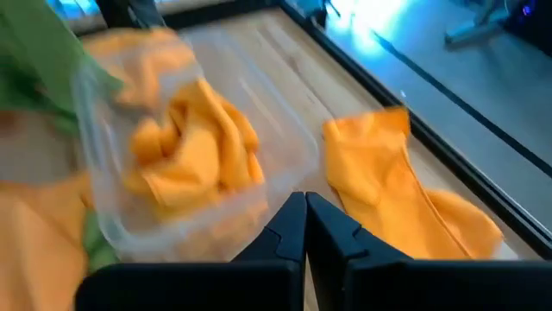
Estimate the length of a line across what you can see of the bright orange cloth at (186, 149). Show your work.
True span ~ 14.0 cm
Opposite edges: (129, 175), (248, 122)
Apparent span = sqrt((248 - 129)**2 + (175 - 122)**2) = 130 px
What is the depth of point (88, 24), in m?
0.60
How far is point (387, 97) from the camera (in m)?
0.50
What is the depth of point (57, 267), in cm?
28.1
